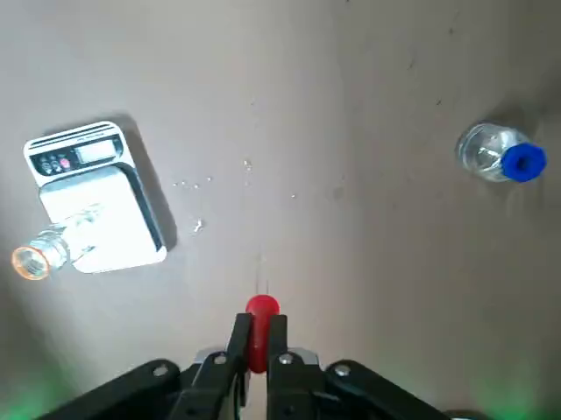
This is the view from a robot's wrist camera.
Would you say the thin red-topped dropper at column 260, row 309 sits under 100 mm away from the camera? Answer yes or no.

no

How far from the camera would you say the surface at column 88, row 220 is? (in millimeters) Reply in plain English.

Looking through the camera, the surface at column 88, row 220 is about 463 mm away.

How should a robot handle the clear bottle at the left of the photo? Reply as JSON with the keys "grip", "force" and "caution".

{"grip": "around the sides of the body", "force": "gentle but firm", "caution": "move it slowly and avoid knocking the scale"}

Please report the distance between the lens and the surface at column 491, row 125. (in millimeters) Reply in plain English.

In camera coordinates, the surface at column 491, row 125 has a depth of 385 mm.

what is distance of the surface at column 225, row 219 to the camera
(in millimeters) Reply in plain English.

The camera sees the surface at column 225, row 219 at a depth of 479 mm.

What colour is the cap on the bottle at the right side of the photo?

Bright blue

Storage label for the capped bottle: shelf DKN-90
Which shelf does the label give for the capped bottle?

The label gives shelf DKN-90.

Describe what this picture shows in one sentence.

A black gripper holds something with a red bulb over a grey surface with a digital scale, a clear bottle with an orange rim by the scale, a clear bottle with a blue cap, and a few scattered droplets.

